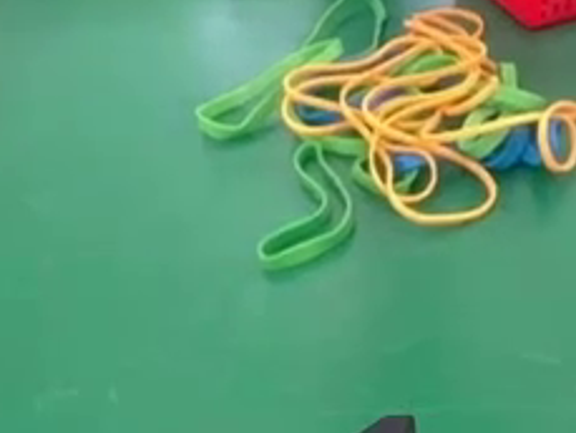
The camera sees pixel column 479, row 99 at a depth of 32.3 cm.
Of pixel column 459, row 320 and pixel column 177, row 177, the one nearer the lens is pixel column 459, row 320.
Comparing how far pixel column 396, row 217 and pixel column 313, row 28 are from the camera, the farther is pixel column 313, row 28.
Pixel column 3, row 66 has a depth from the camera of 45.0 cm.
